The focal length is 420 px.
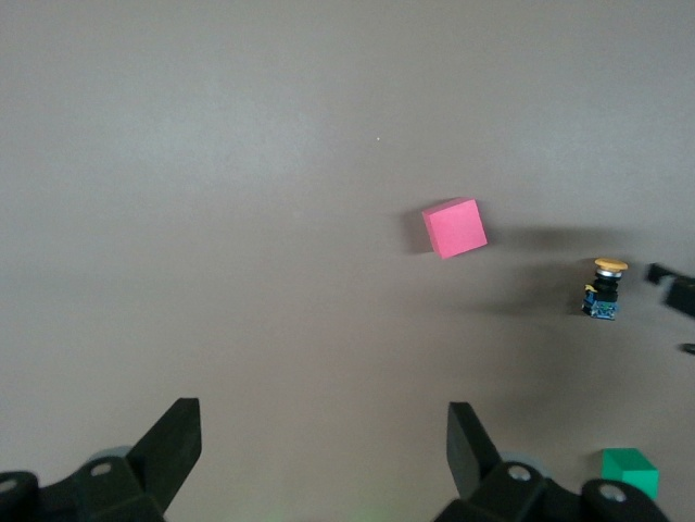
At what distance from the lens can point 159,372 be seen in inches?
25.10

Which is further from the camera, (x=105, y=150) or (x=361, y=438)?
(x=361, y=438)

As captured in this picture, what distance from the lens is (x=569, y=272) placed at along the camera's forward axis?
0.585m

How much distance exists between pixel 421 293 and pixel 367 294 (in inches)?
3.03

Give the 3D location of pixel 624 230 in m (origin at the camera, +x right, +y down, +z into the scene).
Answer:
(0.374, -0.049, 0.570)

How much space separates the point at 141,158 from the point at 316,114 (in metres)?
0.247

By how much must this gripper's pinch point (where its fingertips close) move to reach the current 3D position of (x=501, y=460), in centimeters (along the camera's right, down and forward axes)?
(5.2, -0.8, -4.7)

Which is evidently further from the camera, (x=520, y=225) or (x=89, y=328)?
(x=89, y=328)

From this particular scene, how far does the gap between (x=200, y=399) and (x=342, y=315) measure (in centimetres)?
25.9

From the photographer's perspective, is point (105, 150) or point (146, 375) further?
point (146, 375)

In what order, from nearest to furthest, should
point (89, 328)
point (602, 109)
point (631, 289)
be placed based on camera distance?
1. point (602, 109)
2. point (631, 289)
3. point (89, 328)

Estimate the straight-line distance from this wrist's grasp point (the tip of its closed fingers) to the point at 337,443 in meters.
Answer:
0.532

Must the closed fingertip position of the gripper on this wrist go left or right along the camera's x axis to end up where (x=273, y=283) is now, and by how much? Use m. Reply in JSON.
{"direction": "left", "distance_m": 0.101}

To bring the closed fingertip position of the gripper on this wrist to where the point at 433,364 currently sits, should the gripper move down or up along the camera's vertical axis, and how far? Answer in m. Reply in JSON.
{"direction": "down", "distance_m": 0.084}

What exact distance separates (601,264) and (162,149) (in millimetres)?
610

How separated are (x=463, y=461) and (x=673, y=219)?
60.5 cm

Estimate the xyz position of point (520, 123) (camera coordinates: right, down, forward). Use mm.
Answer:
(222, -185, 546)

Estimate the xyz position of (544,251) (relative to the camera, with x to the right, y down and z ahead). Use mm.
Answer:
(268, -19, 580)

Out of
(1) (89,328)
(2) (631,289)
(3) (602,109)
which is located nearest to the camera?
(3) (602,109)

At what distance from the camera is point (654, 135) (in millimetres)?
543

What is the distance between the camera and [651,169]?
0.552 metres

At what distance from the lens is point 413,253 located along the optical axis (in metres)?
0.587

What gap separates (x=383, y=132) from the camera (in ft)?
1.821

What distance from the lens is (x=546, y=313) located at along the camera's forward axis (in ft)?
1.963

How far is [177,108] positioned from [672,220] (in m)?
0.683

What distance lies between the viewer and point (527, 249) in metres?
0.580

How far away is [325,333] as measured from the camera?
616mm
